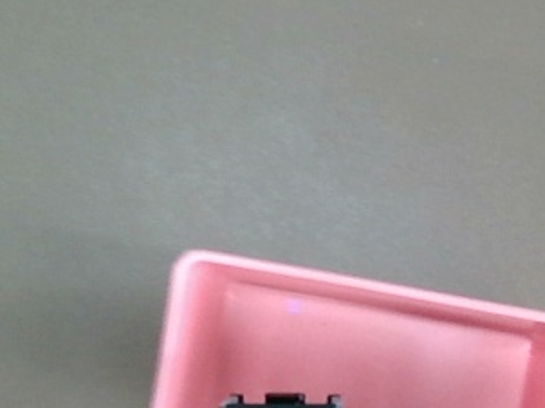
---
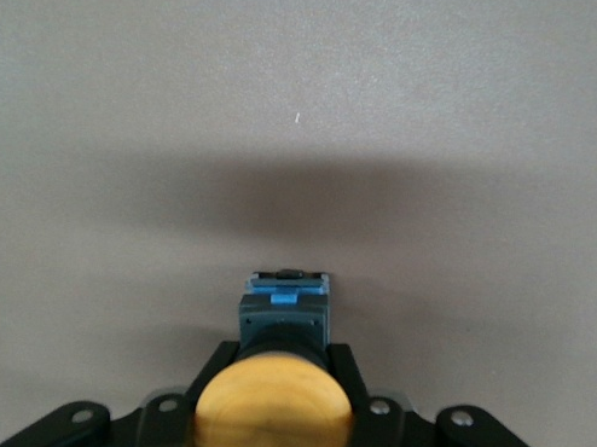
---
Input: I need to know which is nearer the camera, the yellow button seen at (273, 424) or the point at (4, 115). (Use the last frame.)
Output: the yellow button seen at (273, 424)
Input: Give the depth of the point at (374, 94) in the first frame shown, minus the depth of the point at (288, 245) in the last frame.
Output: 108 mm
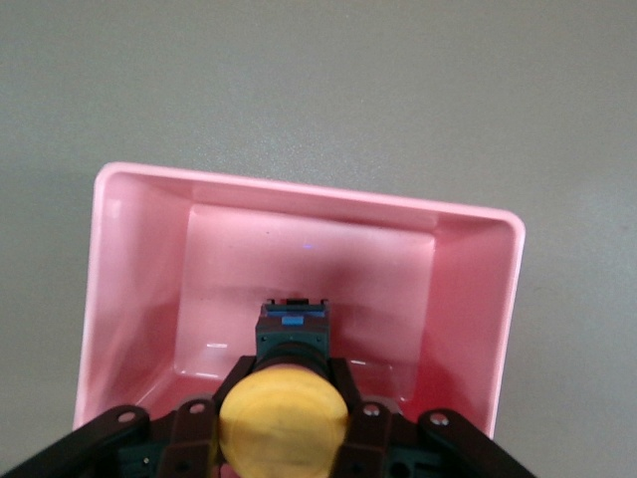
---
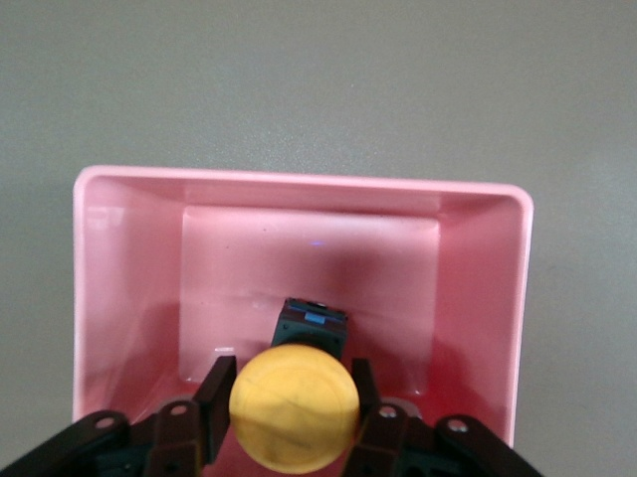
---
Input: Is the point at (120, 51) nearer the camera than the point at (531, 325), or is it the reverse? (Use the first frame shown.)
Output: the point at (531, 325)
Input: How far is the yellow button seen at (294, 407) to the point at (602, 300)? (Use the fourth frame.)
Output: 168 mm
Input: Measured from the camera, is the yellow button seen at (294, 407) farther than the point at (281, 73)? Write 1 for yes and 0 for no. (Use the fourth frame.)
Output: 0
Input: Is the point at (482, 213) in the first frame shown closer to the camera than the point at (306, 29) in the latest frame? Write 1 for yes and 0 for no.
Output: 0
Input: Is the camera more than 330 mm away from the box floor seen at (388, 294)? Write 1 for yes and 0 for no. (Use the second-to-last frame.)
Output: 0
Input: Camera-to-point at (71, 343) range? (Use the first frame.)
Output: 284 mm
